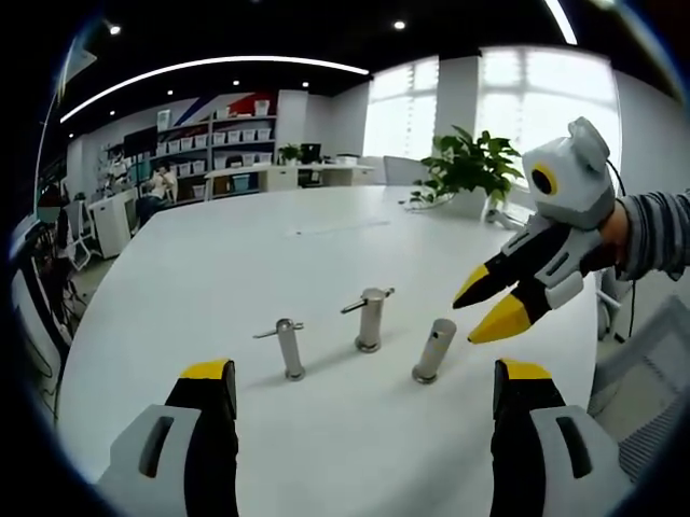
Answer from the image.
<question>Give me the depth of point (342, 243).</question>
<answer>457 millimeters</answer>
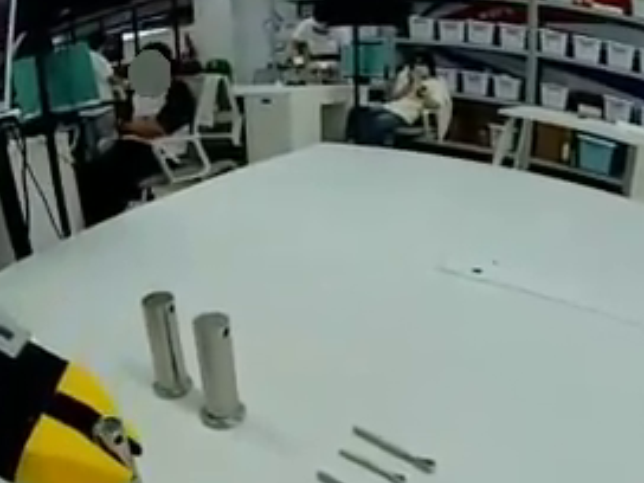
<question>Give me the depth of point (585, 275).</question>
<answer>489 millimeters</answer>
